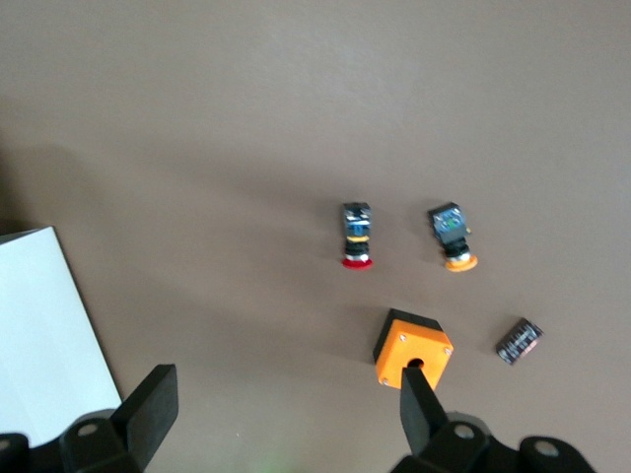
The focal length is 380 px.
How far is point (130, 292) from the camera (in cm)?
51.1
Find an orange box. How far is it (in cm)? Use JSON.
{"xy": [412, 340], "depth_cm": 46.5}
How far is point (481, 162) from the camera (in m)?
0.46
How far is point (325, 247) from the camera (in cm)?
49.2
